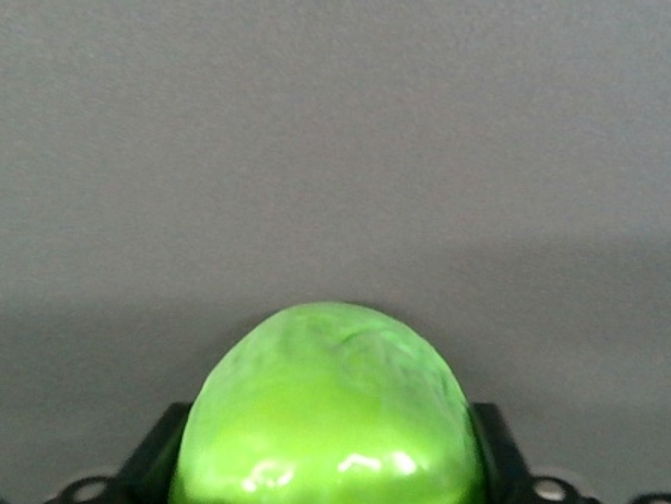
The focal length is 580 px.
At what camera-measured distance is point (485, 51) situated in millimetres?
155

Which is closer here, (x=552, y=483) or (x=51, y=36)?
(x=552, y=483)

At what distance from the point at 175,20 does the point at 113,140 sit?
0.119 ft

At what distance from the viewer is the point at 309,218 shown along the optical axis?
0.164m

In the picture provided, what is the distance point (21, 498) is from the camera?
0.596 feet

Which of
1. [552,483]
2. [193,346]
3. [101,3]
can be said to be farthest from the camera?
[193,346]

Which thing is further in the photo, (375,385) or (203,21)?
(203,21)

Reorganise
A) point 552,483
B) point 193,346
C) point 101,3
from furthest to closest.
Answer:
point 193,346 > point 101,3 > point 552,483

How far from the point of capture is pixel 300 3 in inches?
5.98

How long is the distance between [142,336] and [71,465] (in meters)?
0.047

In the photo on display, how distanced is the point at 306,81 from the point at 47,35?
69mm

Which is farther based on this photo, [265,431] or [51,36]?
[51,36]

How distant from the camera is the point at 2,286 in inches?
6.61

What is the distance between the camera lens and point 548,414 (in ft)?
0.582

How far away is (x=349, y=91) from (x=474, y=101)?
35 millimetres

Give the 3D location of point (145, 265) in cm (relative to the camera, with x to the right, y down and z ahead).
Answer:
(-5.4, 0.4, 16.7)

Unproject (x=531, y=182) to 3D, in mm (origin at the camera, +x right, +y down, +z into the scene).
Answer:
(56, -20, 162)

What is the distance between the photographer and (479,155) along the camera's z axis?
16.1 cm

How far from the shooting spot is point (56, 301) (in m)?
0.169

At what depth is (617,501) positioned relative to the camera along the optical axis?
18.4 centimetres

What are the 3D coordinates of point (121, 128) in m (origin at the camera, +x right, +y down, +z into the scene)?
(-0.058, -0.034, 0.159)

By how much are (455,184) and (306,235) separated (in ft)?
0.146

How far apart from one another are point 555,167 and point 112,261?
0.420ft
